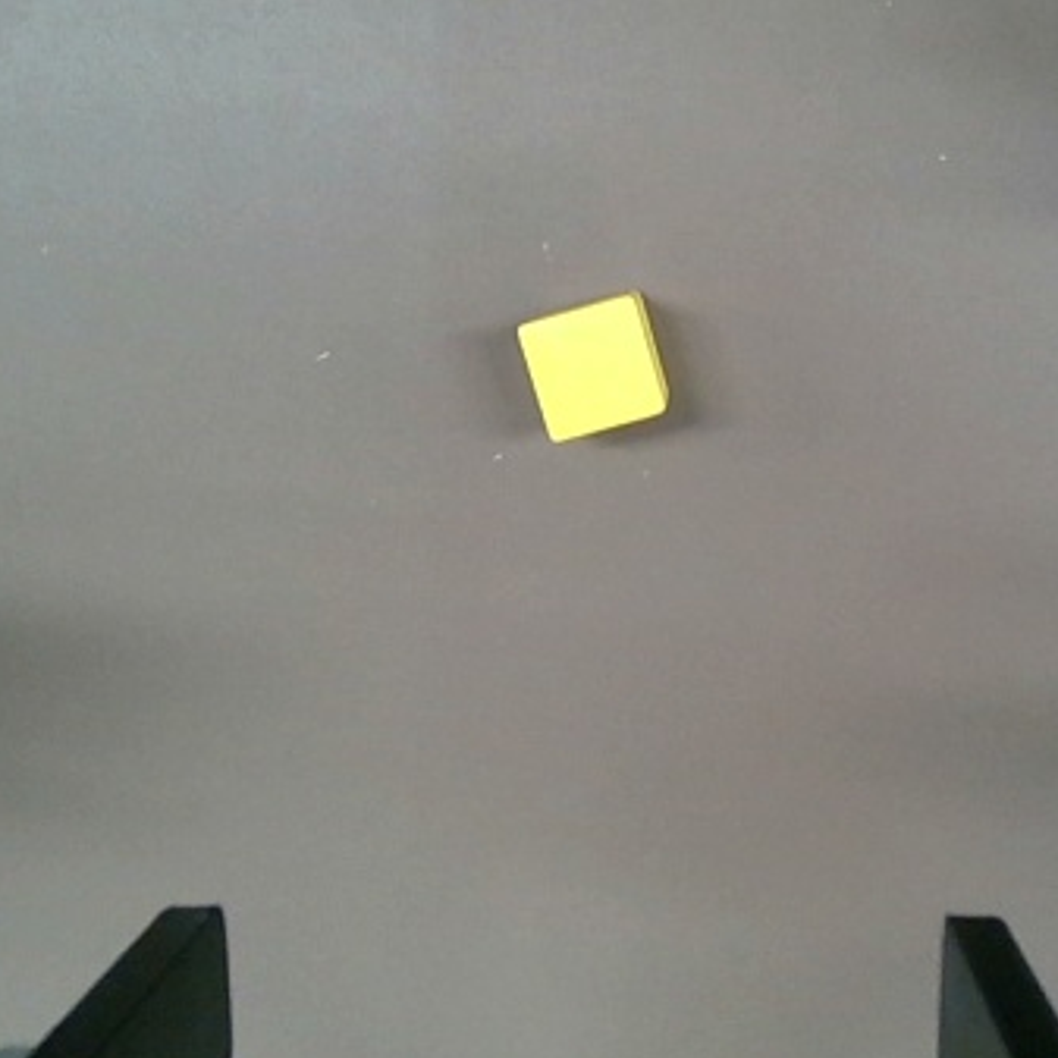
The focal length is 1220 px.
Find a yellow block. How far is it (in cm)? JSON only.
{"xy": [594, 365], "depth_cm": 49.2}
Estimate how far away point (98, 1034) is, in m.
0.119
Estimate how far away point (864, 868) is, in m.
0.593
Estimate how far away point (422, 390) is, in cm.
54.6
